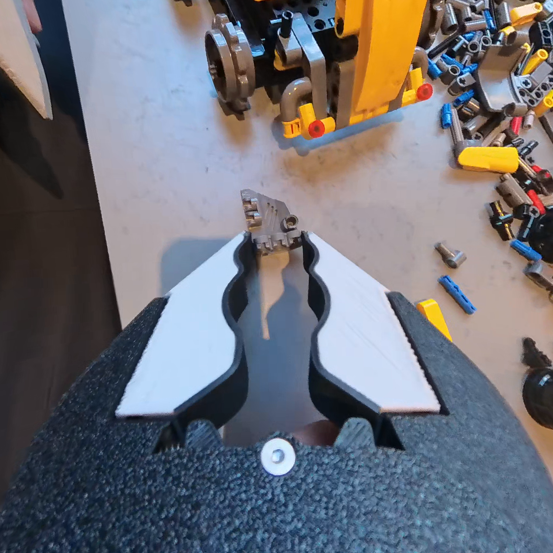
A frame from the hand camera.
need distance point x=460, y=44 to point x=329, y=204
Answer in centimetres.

about 14.0 centimetres

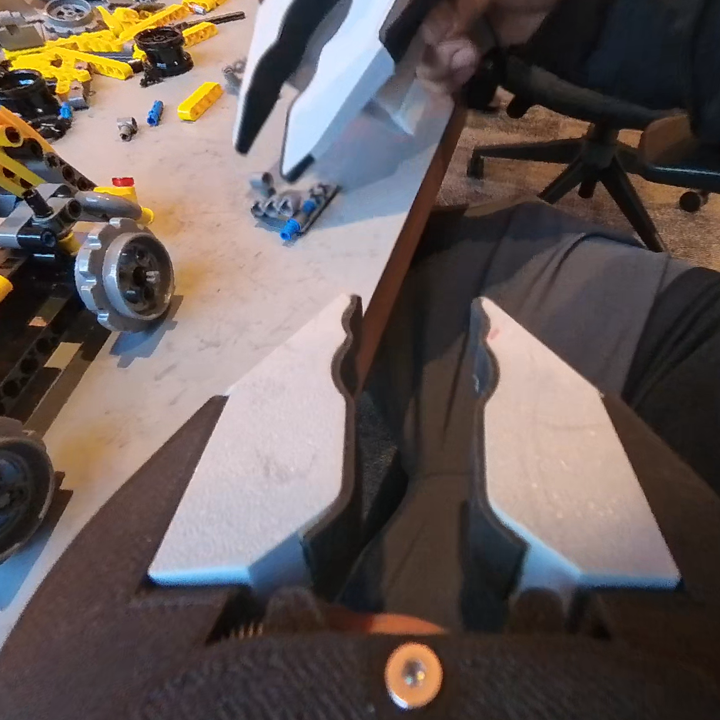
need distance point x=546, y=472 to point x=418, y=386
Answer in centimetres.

about 18.7 centimetres

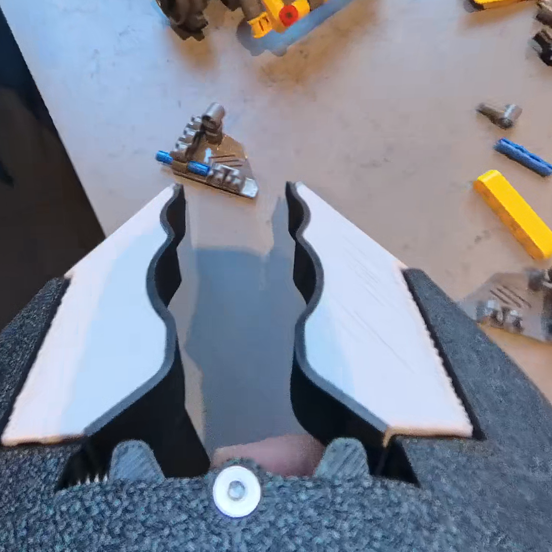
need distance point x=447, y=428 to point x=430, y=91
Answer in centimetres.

about 16.2 centimetres

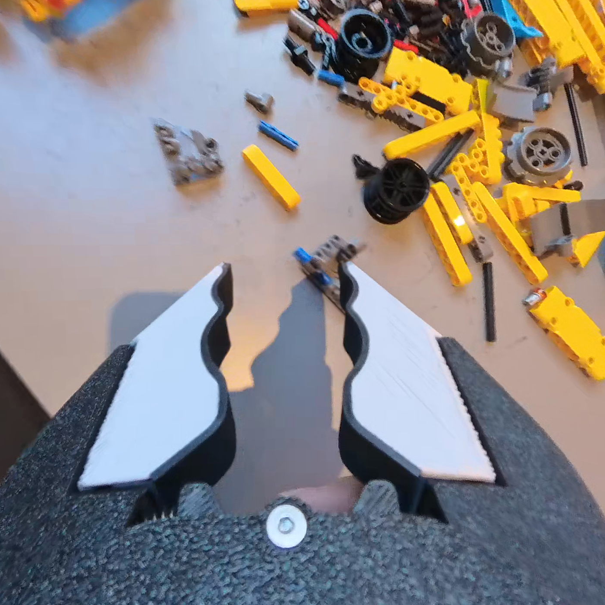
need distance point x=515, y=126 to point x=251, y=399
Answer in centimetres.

about 24.4 centimetres

